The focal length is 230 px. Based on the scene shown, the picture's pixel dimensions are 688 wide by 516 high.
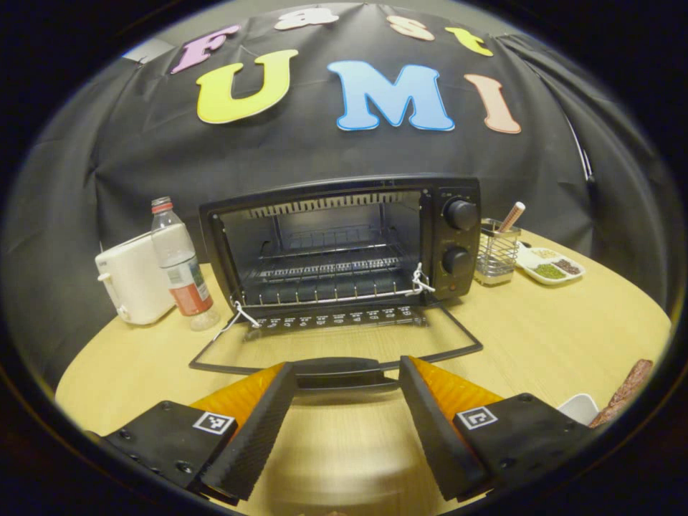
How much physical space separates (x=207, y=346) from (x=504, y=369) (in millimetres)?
378

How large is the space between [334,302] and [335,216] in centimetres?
28.0

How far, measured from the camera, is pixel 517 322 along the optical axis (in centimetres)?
23.4

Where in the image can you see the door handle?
[340,369]

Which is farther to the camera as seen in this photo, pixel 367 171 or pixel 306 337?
pixel 367 171

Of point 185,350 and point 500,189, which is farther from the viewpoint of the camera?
point 500,189

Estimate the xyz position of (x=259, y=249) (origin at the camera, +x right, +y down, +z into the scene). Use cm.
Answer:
(-15.5, -1.9, 39.8)

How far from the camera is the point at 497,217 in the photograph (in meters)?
0.638

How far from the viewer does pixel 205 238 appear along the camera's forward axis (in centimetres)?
25.8

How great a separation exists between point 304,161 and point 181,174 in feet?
1.249

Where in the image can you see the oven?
[340,244]

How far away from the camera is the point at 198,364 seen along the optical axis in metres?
0.224

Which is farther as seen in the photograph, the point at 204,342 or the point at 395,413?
the point at 204,342

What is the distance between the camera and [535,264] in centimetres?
35.3

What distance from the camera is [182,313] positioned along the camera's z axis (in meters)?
0.286

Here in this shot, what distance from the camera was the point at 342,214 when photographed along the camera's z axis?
1.726 ft

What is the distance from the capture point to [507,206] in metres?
0.625

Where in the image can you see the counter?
[562,337]

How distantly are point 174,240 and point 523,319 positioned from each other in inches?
19.89

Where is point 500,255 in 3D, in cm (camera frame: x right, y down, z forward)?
(26.4, -0.6, 32.3)
